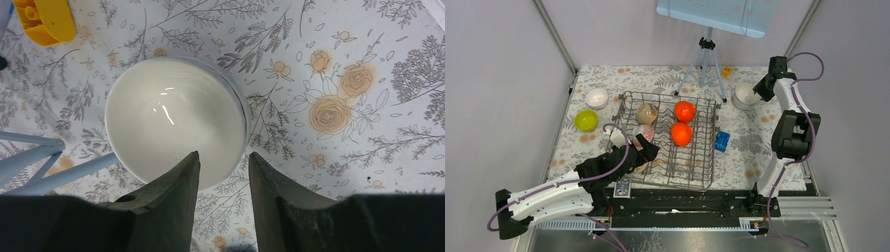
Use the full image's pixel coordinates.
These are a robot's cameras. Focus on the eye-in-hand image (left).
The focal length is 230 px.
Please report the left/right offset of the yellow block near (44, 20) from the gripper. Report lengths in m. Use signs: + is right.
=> -0.193
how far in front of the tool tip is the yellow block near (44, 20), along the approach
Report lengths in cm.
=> 16.3
